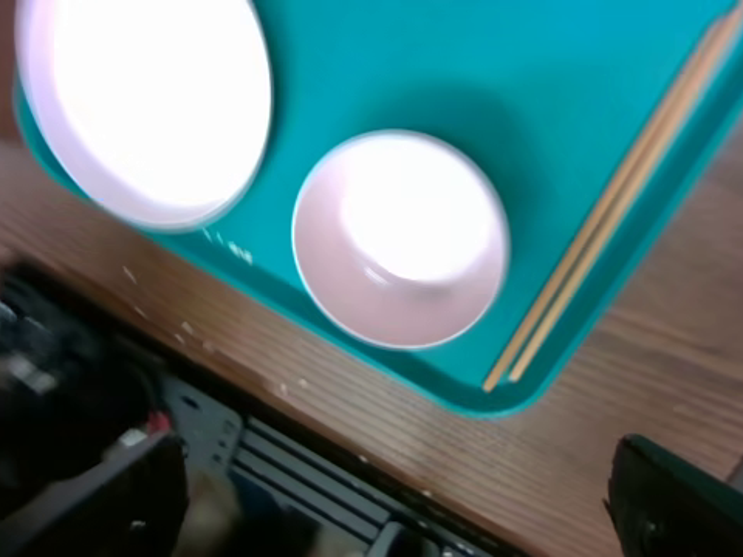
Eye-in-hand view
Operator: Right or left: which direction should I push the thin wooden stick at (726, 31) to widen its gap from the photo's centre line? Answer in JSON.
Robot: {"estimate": "right"}
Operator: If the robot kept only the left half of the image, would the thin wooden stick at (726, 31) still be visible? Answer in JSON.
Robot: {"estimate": "no"}
